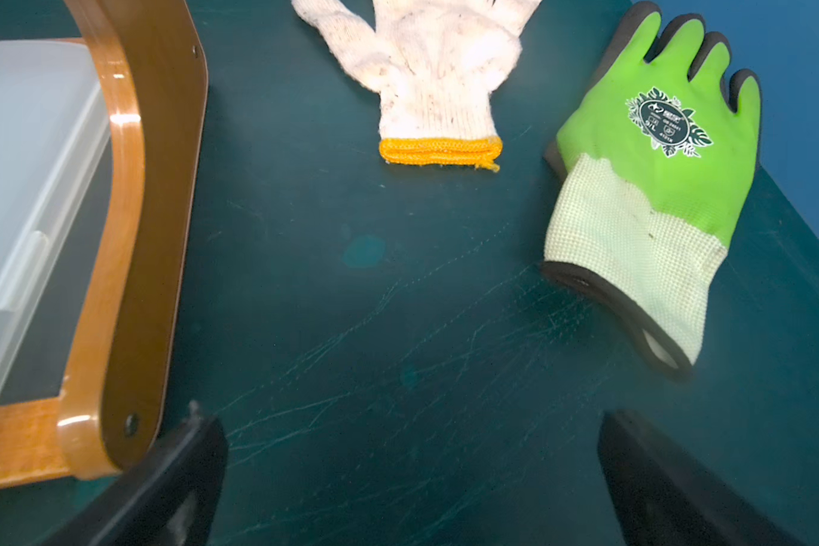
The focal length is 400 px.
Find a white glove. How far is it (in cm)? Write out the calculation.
Pixel: (427, 53)
Endpoints: (300, 17), (509, 74)
Size in the image = √((509 − 300)² + (74 − 17)²) = 217 px
Physical size ≈ 14.4 cm
Depth = focal length × physical size / size in the image = 400 × 14.4 / 217 = 26.5 cm
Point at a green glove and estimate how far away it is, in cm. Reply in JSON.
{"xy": [650, 171], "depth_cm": 20.7}
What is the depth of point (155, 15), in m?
0.162
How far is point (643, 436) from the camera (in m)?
0.083
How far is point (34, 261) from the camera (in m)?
0.132
